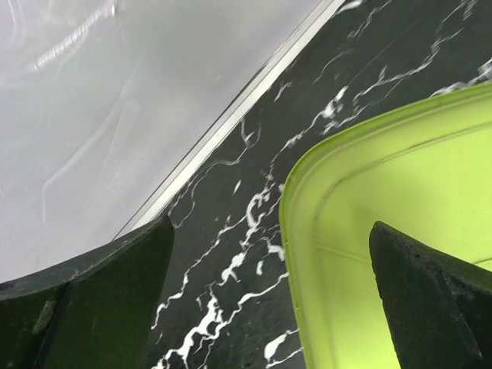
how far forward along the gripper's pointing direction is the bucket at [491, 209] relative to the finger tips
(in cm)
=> 1.3 centimeters ahead.
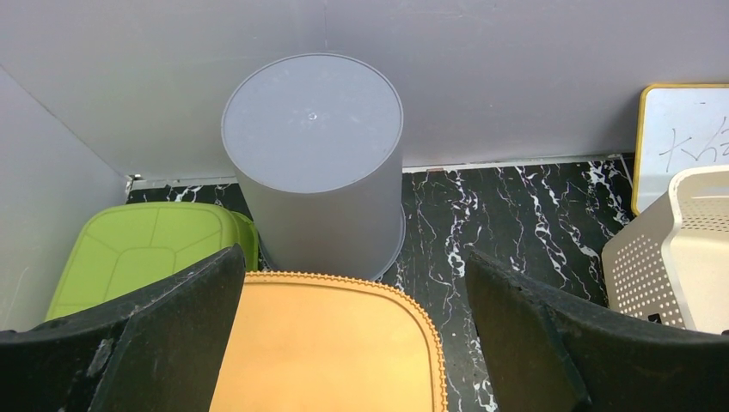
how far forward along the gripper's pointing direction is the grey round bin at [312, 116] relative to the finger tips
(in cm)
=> 24.7 centimeters ahead.
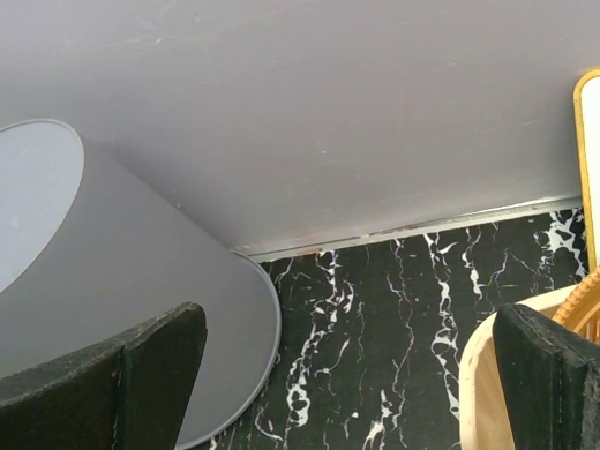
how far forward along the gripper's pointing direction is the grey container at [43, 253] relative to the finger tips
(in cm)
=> 13.0 centimeters ahead.
